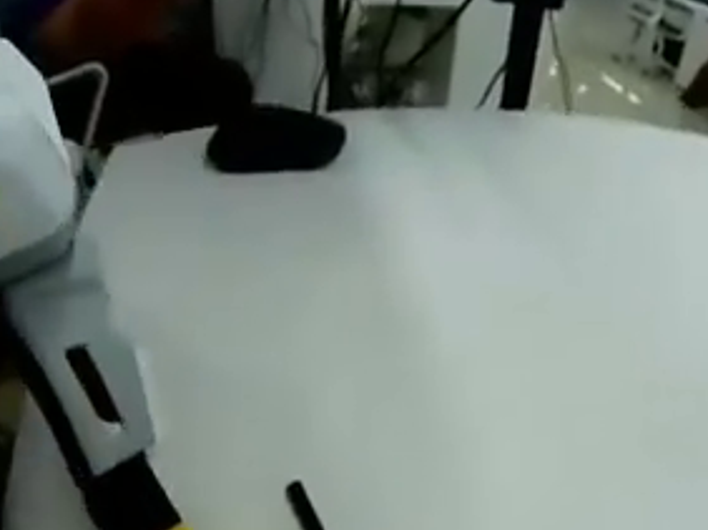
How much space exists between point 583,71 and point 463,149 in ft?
11.262

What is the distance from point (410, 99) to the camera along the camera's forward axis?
1.989 meters

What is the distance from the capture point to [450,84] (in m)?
1.799

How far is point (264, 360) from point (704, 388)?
0.751 feet

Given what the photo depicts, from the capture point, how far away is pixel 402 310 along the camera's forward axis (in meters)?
0.271

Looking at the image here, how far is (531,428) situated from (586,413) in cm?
3.1

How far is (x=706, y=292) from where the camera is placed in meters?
0.298

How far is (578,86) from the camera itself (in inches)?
116.21

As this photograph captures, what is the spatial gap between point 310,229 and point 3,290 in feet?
0.699

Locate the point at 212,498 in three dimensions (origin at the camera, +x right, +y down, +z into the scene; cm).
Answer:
(-5.7, 8.8, 18.7)

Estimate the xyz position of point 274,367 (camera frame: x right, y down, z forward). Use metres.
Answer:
(-0.037, 0.047, 0.240)

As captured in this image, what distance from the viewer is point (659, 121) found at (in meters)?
2.681

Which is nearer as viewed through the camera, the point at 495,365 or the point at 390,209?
the point at 495,365

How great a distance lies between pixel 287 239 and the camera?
0.319 m

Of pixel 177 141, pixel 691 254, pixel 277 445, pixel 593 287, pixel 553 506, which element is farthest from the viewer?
pixel 177 141

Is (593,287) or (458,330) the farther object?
(593,287)

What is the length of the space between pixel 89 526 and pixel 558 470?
0.196m

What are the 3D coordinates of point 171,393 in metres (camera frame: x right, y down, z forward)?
(-0.084, 0.055, 0.228)

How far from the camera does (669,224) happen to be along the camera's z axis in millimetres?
361

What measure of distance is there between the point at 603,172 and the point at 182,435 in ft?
1.262

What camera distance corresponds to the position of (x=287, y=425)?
0.215m

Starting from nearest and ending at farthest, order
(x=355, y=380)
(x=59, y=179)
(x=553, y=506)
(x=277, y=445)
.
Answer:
(x=59, y=179), (x=553, y=506), (x=277, y=445), (x=355, y=380)

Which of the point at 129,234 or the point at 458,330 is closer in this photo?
the point at 458,330
